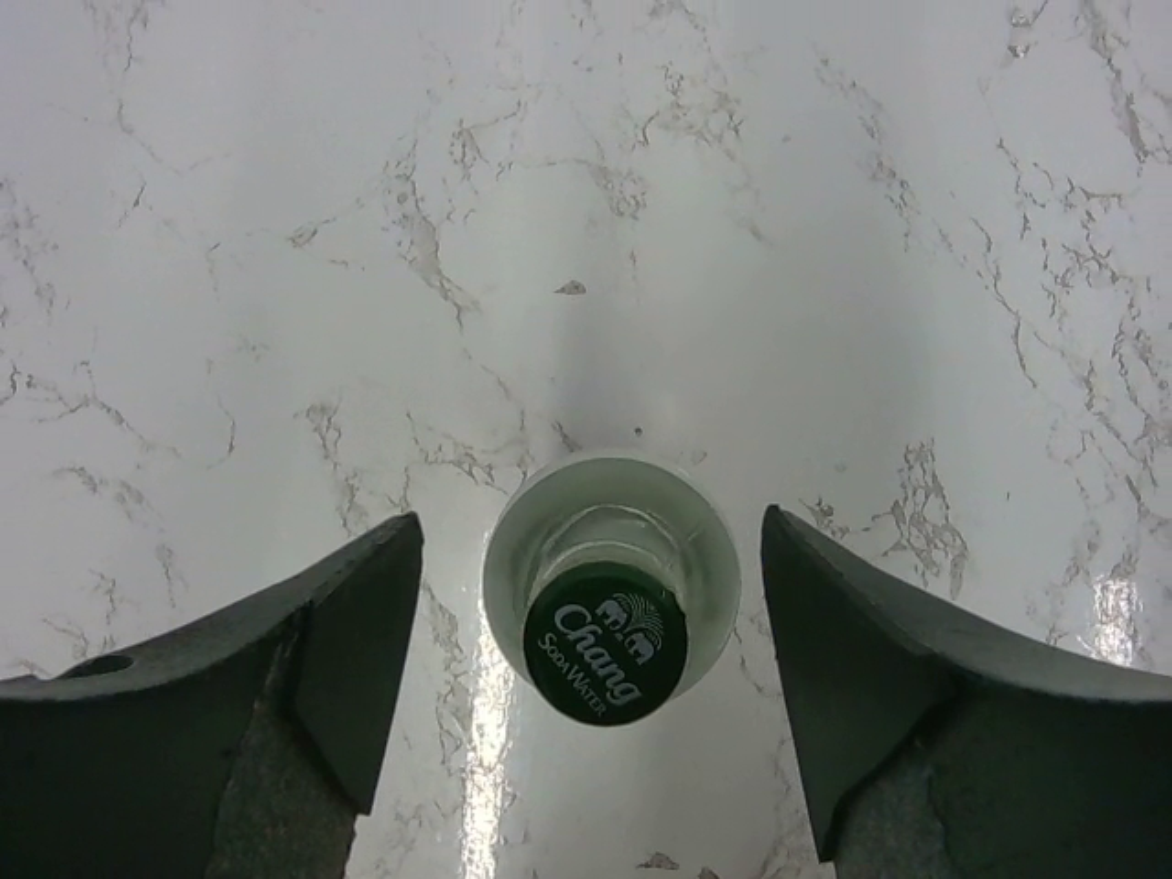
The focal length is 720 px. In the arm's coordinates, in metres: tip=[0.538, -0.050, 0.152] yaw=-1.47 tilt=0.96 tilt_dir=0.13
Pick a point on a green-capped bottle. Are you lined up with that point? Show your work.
Green-capped bottle: at (612, 572)
Going straight down, the gripper lands at: (589, 531)
Error right in the picture: about 0.005 m
Error up in the picture: about -0.006 m
Picture right, in the arm's axes = (cos(yaw), sin(yaw)) = (cos(-1.47), sin(-1.47)) = (0.101, -0.995)
Picture up, in the arm's axes = (-sin(yaw), cos(yaw)) = (0.995, 0.101)
Move = error right * picture right + error up * picture up = 0.005 * (0.101, -0.995) + (-0.006) * (0.995, 0.101) = (-0.005, -0.006) m
New position = tip + move = (0.538, -0.050) + (-0.005, -0.006) = (0.533, -0.056) m
Length of the move = sqrt((-0.005)^2 + (-0.006)^2) = 0.008 m
Lined up (within 0.02 m)? 0.008 < 0.02, so yes
